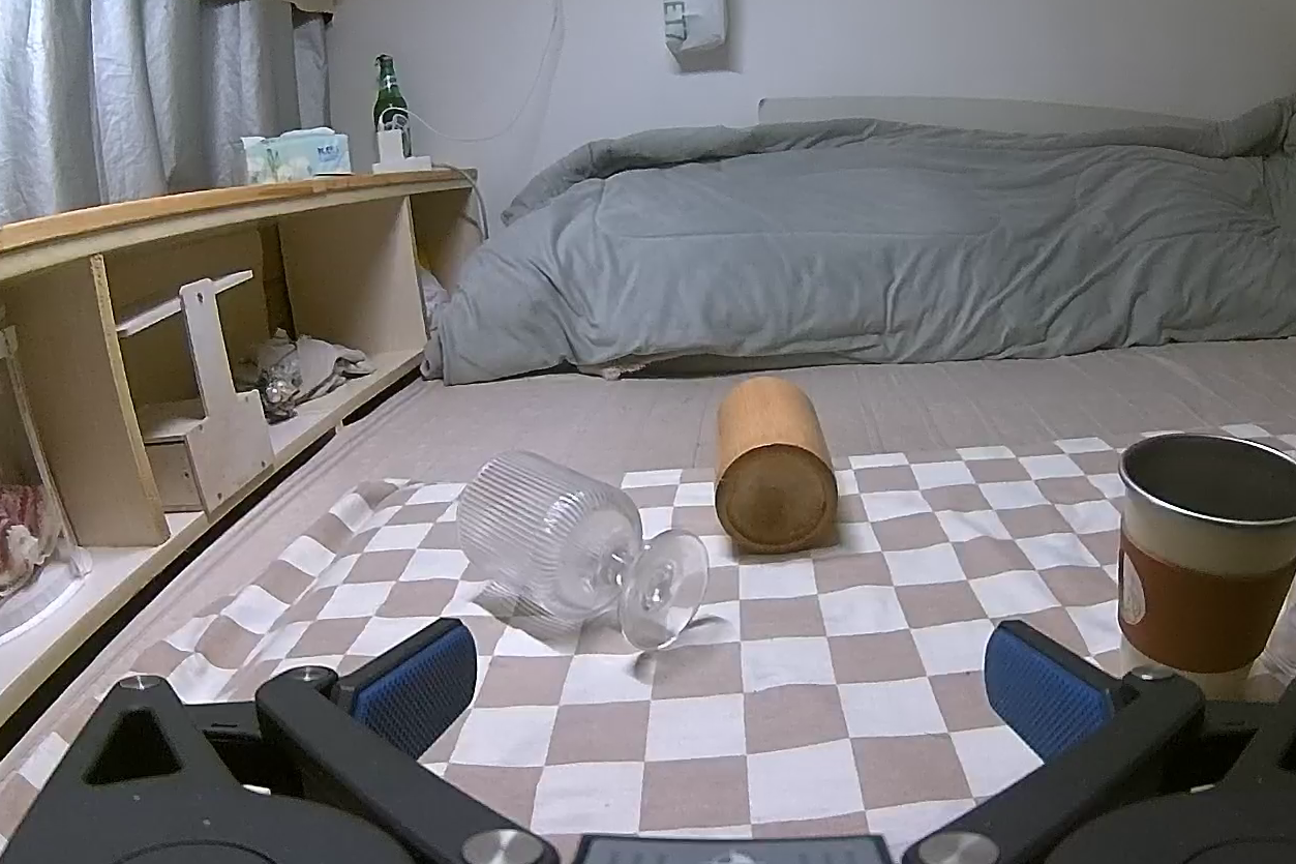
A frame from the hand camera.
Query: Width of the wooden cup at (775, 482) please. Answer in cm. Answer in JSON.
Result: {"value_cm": 6.2}
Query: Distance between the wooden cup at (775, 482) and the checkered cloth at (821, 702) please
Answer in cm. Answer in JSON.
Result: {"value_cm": 14.5}
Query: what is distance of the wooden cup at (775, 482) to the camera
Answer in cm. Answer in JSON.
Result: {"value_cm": 42.5}
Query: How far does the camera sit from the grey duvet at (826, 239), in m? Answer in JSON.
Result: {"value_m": 1.103}
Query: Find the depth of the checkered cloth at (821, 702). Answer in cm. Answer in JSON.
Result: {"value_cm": 31.0}
